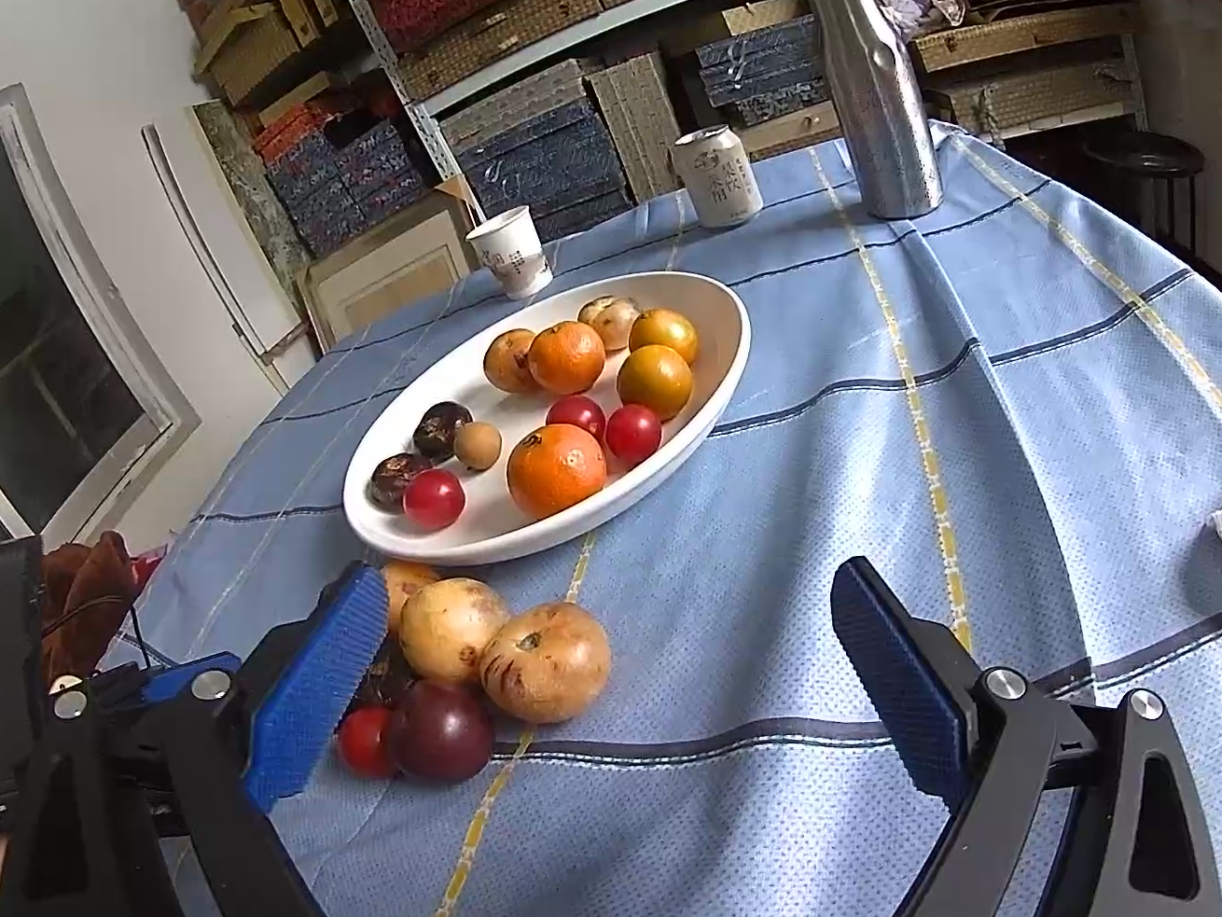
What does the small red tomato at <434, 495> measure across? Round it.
It measures about 3 cm.
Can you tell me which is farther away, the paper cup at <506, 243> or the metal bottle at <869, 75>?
The paper cup is farther.
